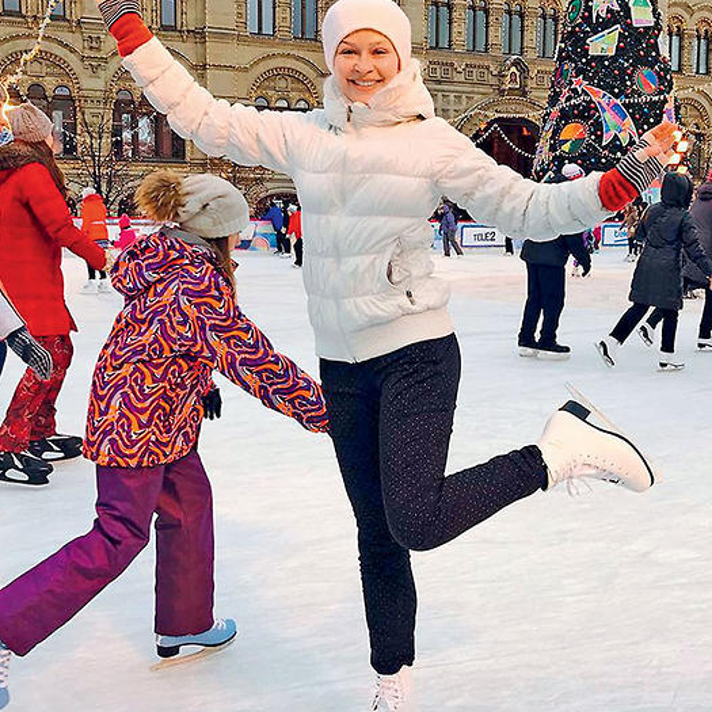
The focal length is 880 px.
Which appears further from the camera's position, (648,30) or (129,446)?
(648,30)

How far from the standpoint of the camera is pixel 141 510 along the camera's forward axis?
2.09 meters

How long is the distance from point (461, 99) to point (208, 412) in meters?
27.8

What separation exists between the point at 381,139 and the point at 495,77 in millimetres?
28786

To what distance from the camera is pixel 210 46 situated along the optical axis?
25415mm

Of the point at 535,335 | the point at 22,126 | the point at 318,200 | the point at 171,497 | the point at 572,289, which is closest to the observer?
the point at 318,200

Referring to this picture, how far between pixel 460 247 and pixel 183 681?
18647 millimetres

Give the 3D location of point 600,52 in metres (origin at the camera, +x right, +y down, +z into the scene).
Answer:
(4.83, -6.01, 17.37)

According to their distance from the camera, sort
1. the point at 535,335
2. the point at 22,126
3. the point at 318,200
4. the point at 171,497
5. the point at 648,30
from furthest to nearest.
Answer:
the point at 648,30, the point at 535,335, the point at 22,126, the point at 171,497, the point at 318,200

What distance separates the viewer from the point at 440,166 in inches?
72.7

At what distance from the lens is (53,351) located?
4.02m

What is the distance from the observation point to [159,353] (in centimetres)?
205

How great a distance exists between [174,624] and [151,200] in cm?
109

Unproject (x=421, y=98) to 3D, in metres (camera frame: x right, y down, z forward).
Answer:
(0.14, -0.55, 1.87)

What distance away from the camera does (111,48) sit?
80.3ft

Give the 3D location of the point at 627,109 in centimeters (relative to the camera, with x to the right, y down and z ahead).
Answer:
(538, -490, 1741)

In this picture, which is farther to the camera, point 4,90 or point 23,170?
point 23,170

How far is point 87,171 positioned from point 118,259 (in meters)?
23.9

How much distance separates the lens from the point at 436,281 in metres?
1.90

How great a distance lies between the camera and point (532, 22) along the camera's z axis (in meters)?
29.3

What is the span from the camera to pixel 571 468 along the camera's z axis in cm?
192

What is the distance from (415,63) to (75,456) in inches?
116

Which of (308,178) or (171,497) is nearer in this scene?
(308,178)
